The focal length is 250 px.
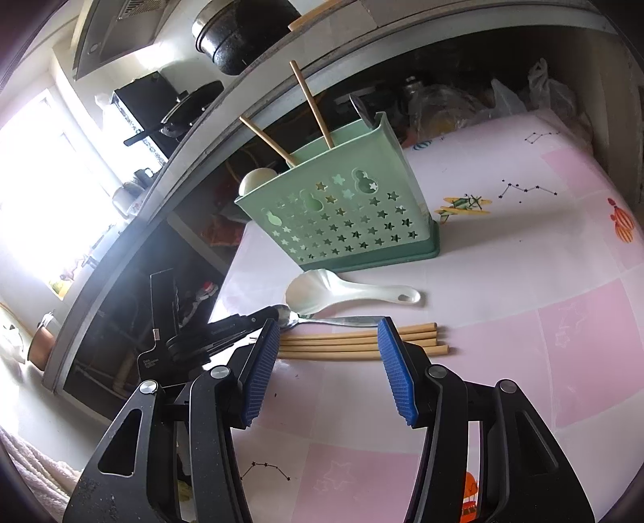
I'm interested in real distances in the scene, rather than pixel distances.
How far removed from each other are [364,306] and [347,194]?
4.09 inches

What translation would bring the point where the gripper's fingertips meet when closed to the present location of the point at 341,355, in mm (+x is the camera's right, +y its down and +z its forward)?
(12, 40, 71)

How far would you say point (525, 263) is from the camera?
0.512ft

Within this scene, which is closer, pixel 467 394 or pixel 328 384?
pixel 467 394

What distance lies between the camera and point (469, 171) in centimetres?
27.4

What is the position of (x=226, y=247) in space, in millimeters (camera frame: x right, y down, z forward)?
(-400, -72, 942)

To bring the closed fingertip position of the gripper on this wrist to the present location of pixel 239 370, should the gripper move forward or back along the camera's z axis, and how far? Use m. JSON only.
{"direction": "back", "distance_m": 0.048}

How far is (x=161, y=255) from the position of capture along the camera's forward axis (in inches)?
41.31

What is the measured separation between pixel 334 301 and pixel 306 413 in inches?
4.63

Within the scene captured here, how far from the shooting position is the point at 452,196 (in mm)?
263

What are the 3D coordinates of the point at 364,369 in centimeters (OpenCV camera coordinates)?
(3.1, 8.3, 18.2)

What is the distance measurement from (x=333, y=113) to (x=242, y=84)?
0.49 meters

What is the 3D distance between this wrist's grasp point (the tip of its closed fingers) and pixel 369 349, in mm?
78

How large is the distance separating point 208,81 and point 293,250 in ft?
3.76

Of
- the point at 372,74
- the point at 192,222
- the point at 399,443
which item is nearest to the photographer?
the point at 399,443

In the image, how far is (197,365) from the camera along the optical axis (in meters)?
0.19

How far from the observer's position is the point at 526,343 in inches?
4.71

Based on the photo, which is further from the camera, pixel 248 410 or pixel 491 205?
pixel 491 205

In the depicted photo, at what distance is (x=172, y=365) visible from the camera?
0.17 metres

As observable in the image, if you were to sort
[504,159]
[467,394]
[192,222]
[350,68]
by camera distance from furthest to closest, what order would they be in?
[192,222] → [350,68] → [504,159] → [467,394]

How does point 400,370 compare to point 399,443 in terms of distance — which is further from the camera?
point 399,443

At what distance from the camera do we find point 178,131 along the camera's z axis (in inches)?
25.95

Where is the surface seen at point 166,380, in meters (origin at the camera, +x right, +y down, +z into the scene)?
(-0.142, 0.103, 0.168)

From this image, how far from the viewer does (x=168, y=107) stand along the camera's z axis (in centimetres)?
88.1

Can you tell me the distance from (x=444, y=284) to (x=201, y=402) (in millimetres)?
197

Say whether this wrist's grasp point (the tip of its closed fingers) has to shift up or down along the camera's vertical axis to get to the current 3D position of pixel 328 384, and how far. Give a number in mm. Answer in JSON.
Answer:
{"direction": "down", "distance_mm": 63}

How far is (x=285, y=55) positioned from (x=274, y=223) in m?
0.28
